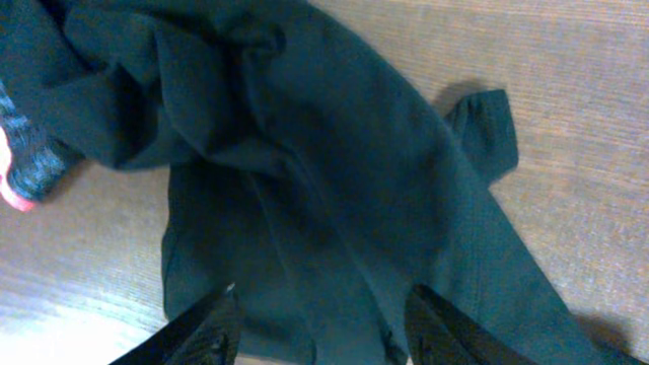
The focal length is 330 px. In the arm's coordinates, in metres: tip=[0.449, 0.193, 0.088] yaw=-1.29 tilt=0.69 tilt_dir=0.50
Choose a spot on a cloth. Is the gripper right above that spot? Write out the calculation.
Cloth: at (335, 211)
Spot straight below the gripper: (348, 285)
Error right in the image ≈ -0.007 m
Error up in the image ≈ 0.037 m
Image right, in the arm's axes = (cos(yaw), sin(yaw)) = (cos(-1.29), sin(-1.29)) = (0.277, -0.961)
Image up, in the arm's axes = (-sin(yaw), cos(yaw)) = (0.961, 0.277)
Move = error right × image right + error up × image up = -0.007 × (0.277, -0.961) + 0.037 × (0.961, 0.277) = (0.034, 0.017) m
Goal = tip + move = (0.449, 0.193) + (0.034, 0.017) = (0.483, 0.210) m
Distance to move = √(0.034² + 0.017²) = 0.038 m
Lined up (within 0.02 m)? 0.038 ≥ 0.02, so no
